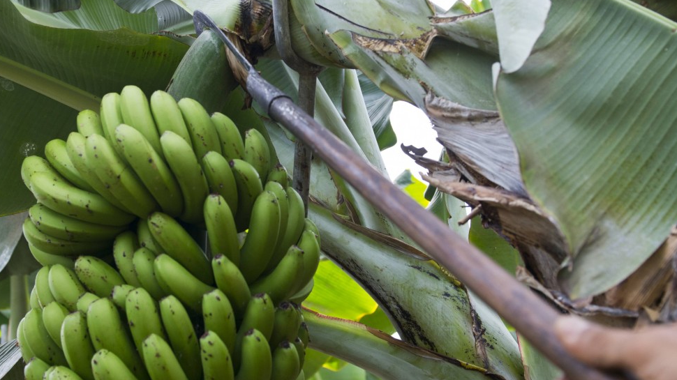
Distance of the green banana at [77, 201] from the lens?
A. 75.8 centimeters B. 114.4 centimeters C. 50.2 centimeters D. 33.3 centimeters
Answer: B
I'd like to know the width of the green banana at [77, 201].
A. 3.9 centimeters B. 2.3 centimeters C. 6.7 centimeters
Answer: A
